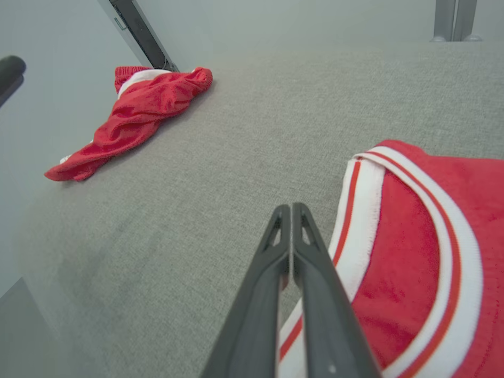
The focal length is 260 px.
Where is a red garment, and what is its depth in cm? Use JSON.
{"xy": [154, 99], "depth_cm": 32.7}
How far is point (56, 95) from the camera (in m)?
0.677
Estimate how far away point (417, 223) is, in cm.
13.0
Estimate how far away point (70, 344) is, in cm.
20.8
